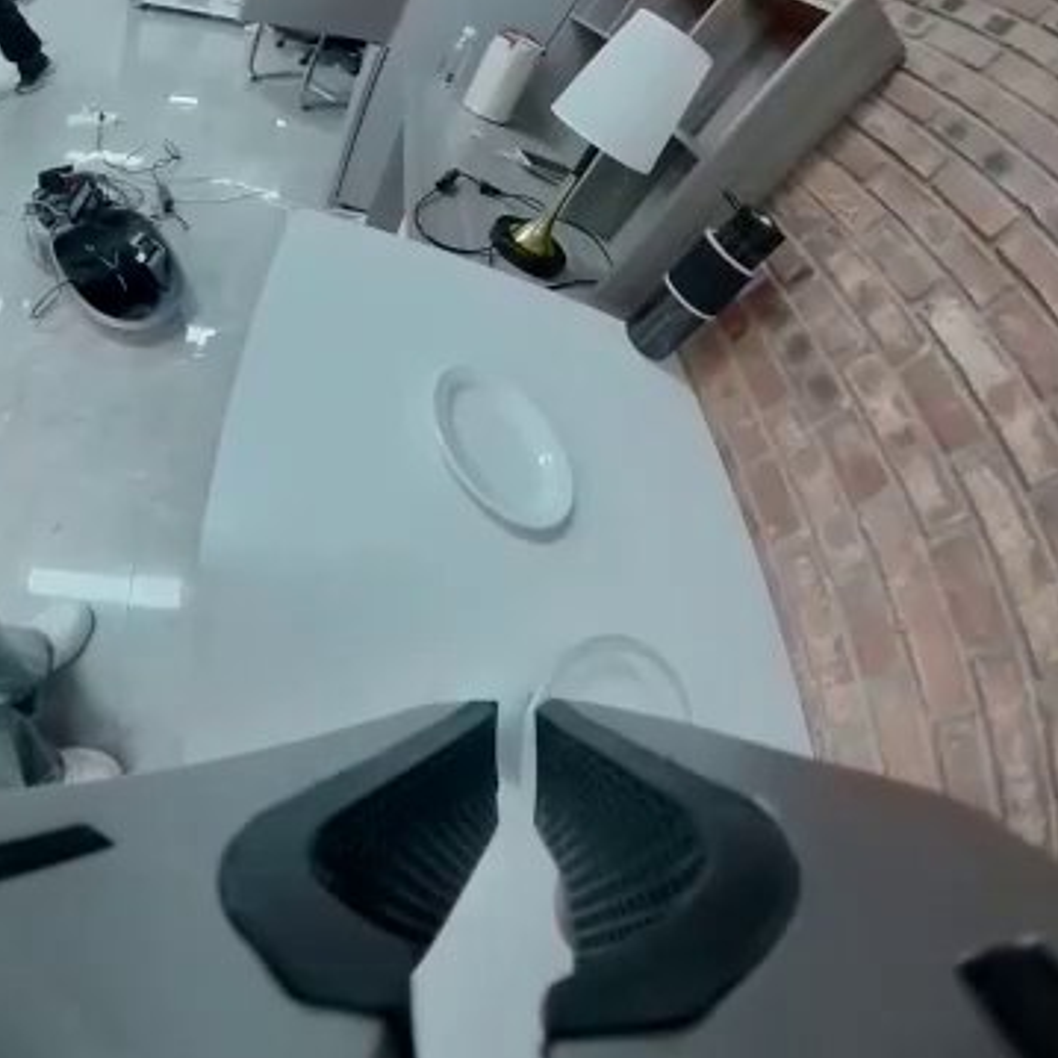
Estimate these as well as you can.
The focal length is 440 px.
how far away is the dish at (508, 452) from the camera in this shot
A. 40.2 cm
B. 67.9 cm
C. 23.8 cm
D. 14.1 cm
A
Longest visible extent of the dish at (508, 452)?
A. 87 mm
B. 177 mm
B
